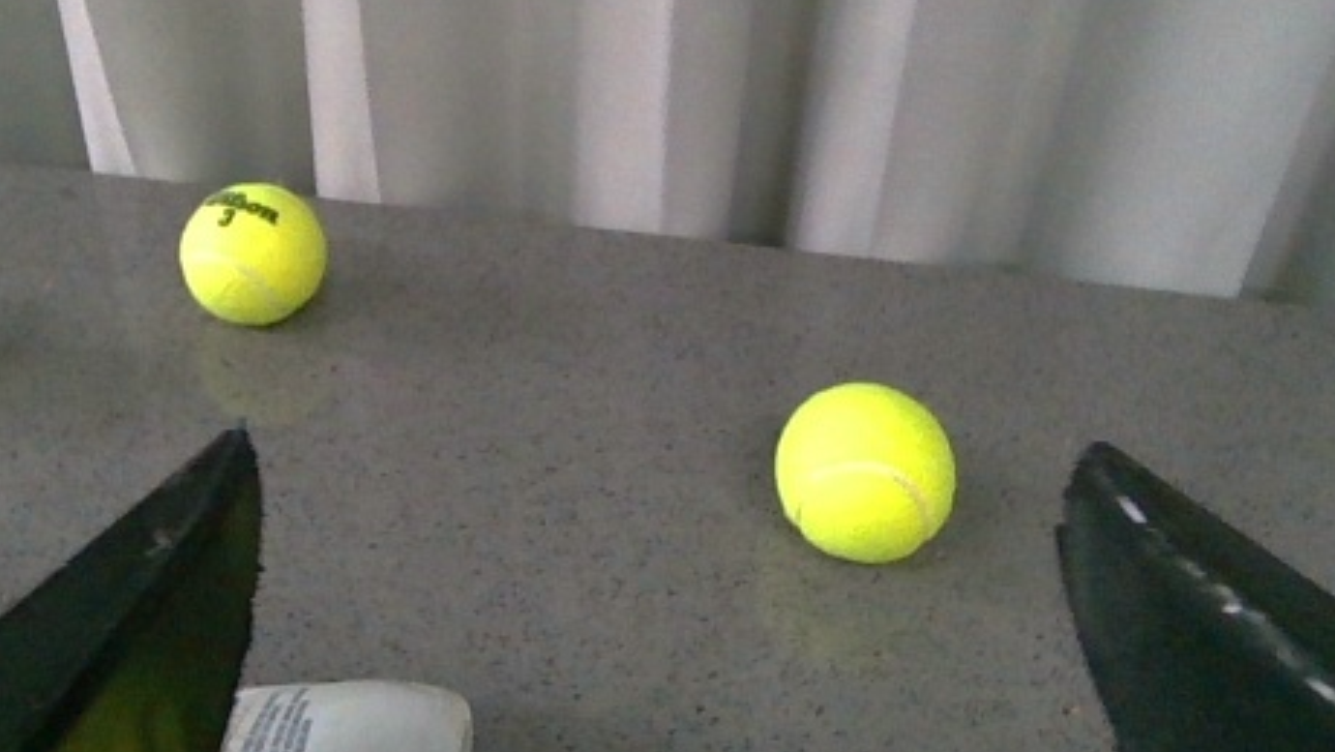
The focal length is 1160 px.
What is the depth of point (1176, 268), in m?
0.631
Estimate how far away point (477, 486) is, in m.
0.488
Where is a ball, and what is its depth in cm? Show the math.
Position in the image: (866, 457)
Edge pixels: (776, 473), (953, 473)
Apparent span = 953 - 776 = 177 px
True span ~ 6.6 cm
Distance = focal length * true span / apparent span = 1160 * 6.6 / 177 = 43.3 cm
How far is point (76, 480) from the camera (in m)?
0.484
